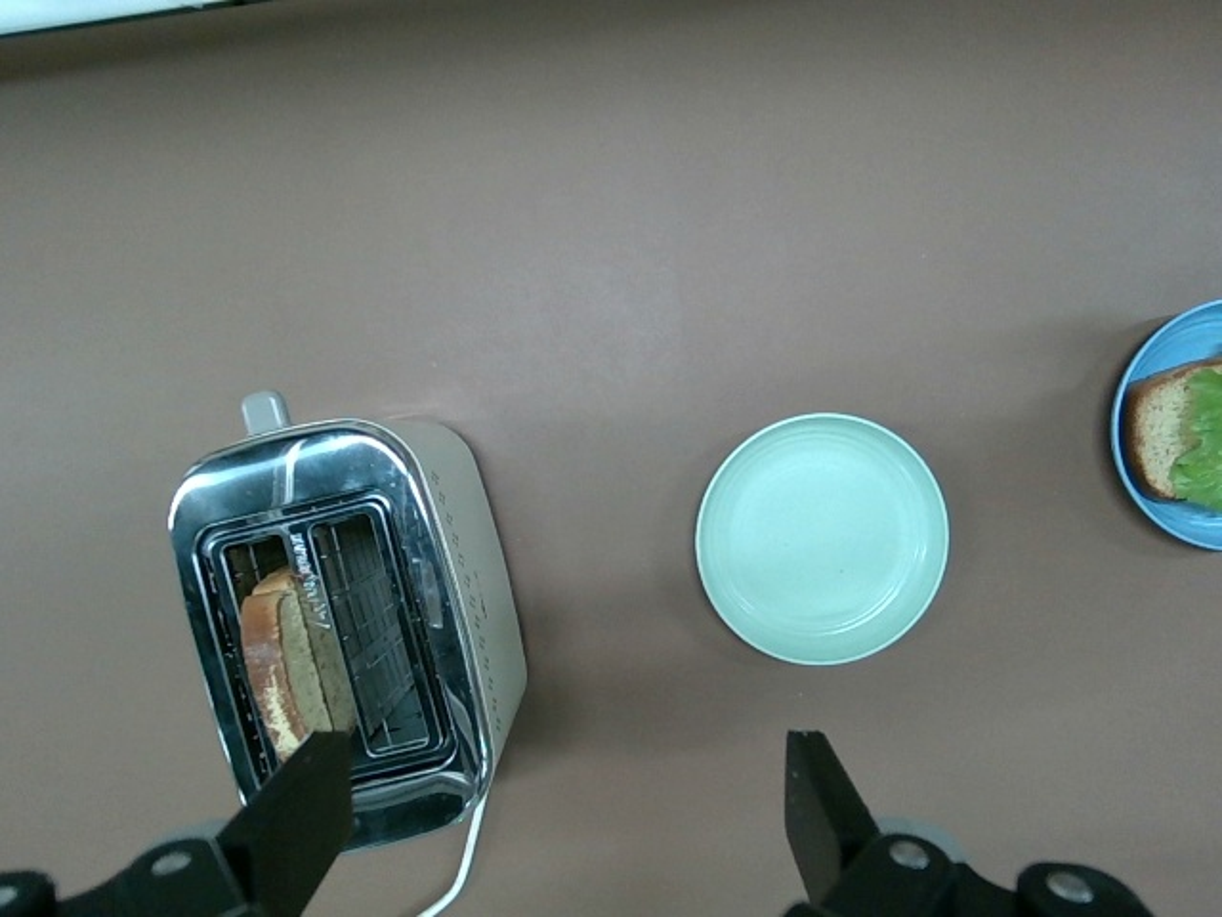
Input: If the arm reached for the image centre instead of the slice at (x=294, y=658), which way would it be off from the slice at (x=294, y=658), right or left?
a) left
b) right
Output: b
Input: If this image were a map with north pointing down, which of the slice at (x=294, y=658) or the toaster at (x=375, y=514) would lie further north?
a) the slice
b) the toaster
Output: a
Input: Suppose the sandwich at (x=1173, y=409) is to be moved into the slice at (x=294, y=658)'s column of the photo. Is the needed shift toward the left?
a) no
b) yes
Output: b
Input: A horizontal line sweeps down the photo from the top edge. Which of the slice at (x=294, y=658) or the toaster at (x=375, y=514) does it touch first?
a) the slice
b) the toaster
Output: b
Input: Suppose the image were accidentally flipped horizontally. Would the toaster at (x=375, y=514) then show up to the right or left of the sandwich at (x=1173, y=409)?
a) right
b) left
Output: a
